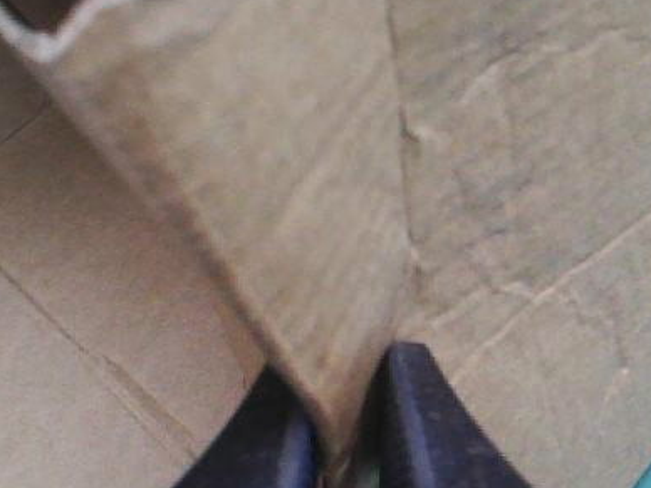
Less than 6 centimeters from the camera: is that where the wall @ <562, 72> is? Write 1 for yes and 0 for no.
0
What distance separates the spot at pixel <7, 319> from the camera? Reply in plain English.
I'd estimate 29 centimeters.
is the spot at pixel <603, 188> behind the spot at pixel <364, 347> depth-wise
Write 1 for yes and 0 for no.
1
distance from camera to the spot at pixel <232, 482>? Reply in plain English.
The spot at pixel <232, 482> sits about 8 centimeters away.
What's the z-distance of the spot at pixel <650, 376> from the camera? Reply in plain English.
Depth: 17 centimeters.
